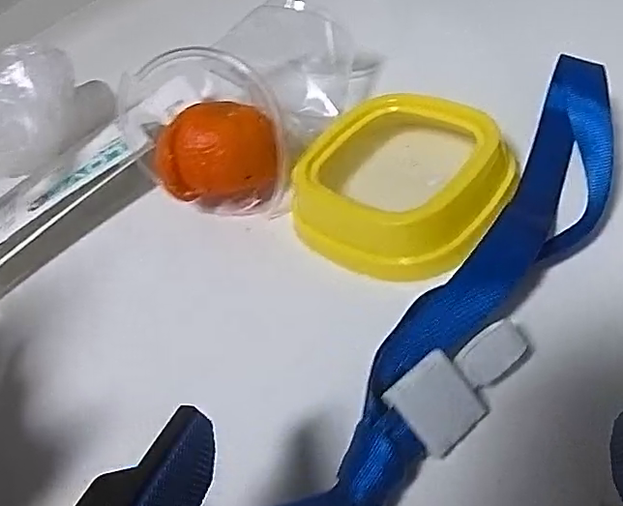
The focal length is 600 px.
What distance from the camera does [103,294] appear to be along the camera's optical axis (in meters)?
0.22

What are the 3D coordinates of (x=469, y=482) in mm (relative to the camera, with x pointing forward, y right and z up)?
(129, 36, -54)

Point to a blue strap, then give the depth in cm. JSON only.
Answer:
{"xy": [459, 311], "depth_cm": 14.2}

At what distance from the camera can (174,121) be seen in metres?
0.21

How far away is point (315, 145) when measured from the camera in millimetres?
203

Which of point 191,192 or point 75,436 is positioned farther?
point 191,192

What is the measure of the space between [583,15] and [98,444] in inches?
10.97

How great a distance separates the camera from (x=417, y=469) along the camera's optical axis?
13.6cm

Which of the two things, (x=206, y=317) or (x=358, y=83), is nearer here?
(x=206, y=317)

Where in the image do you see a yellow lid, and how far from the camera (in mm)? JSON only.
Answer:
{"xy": [405, 185], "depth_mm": 204}

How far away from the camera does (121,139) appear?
0.801ft

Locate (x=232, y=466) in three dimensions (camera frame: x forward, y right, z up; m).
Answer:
(0.152, -0.022, -0.057)

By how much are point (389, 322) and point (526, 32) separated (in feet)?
0.56

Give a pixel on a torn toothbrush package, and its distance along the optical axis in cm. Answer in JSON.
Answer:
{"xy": [23, 219], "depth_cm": 23.0}

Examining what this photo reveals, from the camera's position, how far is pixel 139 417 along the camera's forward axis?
17.2 centimetres

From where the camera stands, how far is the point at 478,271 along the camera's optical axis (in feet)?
0.48

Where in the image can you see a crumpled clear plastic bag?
(4, 117)

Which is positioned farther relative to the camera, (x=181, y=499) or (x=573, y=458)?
(x=573, y=458)

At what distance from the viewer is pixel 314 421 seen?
15.4 centimetres

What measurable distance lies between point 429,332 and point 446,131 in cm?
9.1

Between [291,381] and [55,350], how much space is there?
3.85 inches
